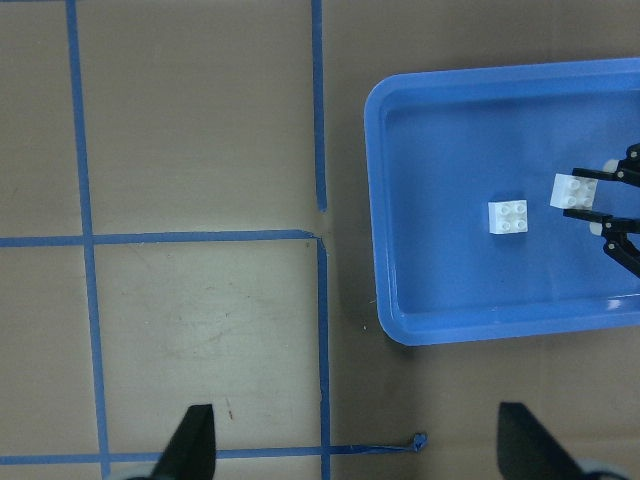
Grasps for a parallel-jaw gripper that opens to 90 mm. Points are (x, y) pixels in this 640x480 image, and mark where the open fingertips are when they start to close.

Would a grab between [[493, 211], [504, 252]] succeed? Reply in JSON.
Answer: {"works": false, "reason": "finger_hits_object"}

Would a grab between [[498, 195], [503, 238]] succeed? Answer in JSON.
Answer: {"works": true}

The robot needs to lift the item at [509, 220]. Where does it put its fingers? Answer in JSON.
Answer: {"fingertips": [[478, 219], [530, 214]]}

